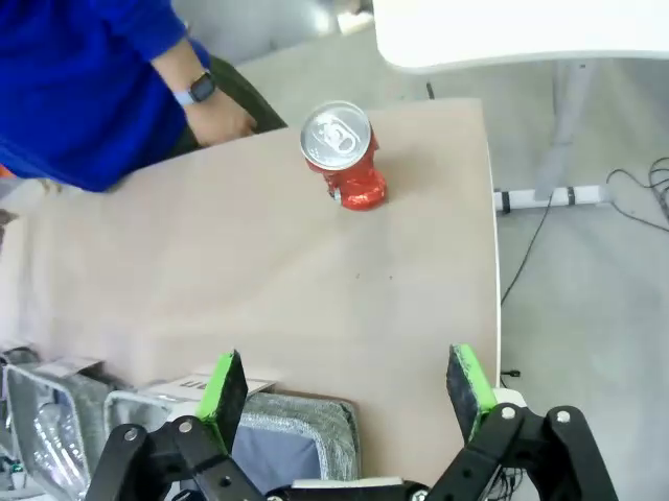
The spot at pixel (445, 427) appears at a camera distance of 30.2 centimeters.
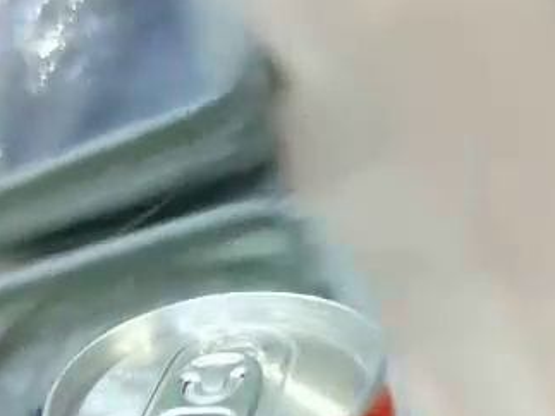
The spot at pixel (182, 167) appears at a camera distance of 32.7 centimeters.
